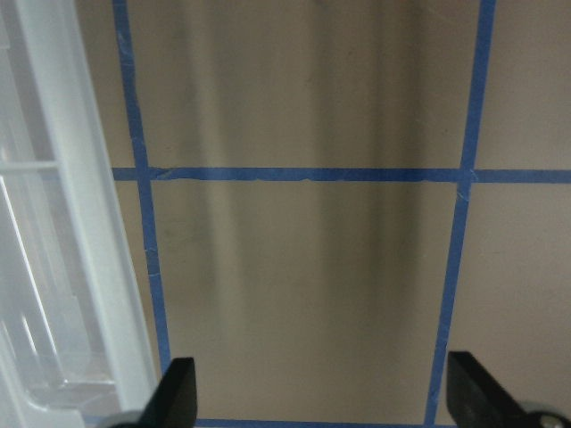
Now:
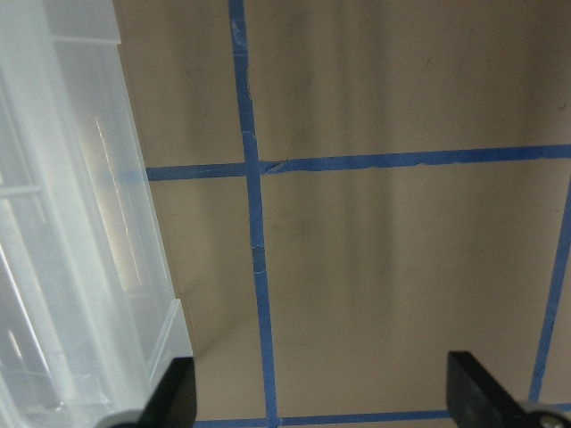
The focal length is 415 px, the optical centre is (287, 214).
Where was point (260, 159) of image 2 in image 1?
[149, 165]
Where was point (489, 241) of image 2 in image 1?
[377, 258]
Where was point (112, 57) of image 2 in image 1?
[7, 61]
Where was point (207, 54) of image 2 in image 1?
[95, 63]
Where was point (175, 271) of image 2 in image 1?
[73, 268]
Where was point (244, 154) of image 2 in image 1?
[134, 160]
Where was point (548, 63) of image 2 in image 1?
[427, 87]
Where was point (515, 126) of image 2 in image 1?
[397, 147]
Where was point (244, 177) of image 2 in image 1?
[135, 182]
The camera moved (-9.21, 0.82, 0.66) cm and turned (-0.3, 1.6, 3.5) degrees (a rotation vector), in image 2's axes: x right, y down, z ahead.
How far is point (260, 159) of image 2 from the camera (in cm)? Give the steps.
Match in image 1: (149, 165)
Lens distortion: small
Corrected for the turn = (149, 165) rotated by (0.3, -1.6, -3.5) degrees = (133, 171)
Parallax in x = 133 - 260 = -127 px
Pixels from centre = 133 - 287 = -154 px
Depth = (focal length * move right - pixels from centre * move ahead) / parallax = (415 * (-9.21) - (-154) * 0.66) / (-127) = (-3822.15 - (-101.64)) / (-127) = -3720.51 / (-127) = 29.3 cm
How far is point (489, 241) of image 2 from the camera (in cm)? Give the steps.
Match in image 1: (377, 258)
Lens distortion: small
Corrected for the turn = (377, 258) rotated by (0.3, -1.6, -3.5) degrees = (367, 250)
Parallax in x = 367 - 489 = -122 px
Pixels from centre = 367 - 287 = 80 px
Depth = (focal length * move right - pixels from centre * move ahead) / parallax = (415 * (-9.21) - 80 * 0.66) / (-122) = (-3822.15 - 52.8) / (-122) = -3874.95 / (-122) = 31.8 cm
